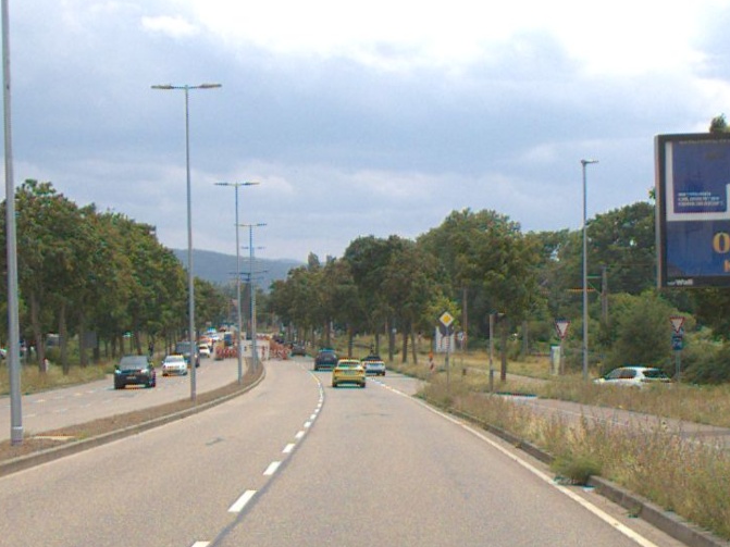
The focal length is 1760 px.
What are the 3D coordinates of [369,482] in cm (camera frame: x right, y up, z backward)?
(5, -242, -2127)

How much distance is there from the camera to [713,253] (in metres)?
33.8

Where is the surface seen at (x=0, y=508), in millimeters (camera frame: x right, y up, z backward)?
(-3607, -2218, -17378)

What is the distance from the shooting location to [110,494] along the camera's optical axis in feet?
62.6

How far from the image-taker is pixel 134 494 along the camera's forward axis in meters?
19.1

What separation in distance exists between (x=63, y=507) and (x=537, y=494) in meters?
5.36

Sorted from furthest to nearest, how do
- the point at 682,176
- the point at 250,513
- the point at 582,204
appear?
1. the point at 582,204
2. the point at 682,176
3. the point at 250,513

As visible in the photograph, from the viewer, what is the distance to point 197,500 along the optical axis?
60.3 feet

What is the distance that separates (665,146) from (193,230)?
94.0 ft

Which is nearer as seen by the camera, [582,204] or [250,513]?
[250,513]

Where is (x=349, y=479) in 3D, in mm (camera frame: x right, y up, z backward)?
(-185, -2448, -21850)

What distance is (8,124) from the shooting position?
2768 centimetres

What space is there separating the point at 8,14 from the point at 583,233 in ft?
134

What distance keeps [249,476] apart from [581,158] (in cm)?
4576

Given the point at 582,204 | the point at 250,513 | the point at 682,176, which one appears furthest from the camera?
the point at 582,204

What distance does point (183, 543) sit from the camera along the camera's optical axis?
14.2 meters

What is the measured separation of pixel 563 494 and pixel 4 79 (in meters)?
12.5

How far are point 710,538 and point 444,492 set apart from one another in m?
5.92

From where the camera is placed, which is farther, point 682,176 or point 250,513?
point 682,176

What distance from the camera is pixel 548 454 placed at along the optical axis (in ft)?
89.2

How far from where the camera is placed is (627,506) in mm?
17977

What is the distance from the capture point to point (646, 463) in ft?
61.0
